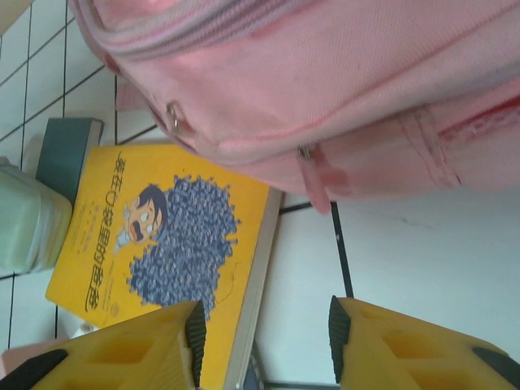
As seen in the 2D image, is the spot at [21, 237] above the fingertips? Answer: Yes.
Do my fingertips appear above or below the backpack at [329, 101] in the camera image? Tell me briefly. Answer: In the camera image, the fingertips are below the backpack at [329, 101].
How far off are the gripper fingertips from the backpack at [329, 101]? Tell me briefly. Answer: Approximately 66 millimetres.
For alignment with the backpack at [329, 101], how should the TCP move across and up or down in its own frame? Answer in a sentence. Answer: It's 18 millimetres right and 56 millimetres up.
